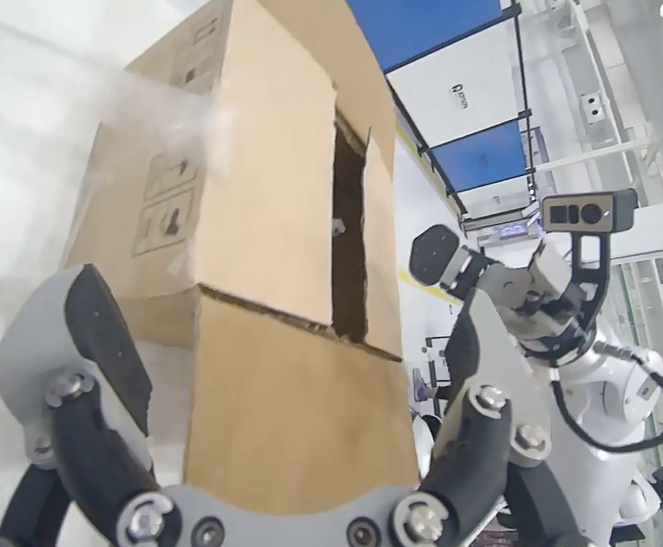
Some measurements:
The surface at (x=38, y=135) and the surface at (x=526, y=126) differ in depth, and the closer of them is the surface at (x=38, y=135).
From the viewpoint of this photo, the surface at (x=295, y=55) is 31 cm away.
Relative to the camera, the surface at (x=415, y=386) sits at a depth of 273 cm.
Looking through the camera, the surface at (x=378, y=32) is about 281 cm away.
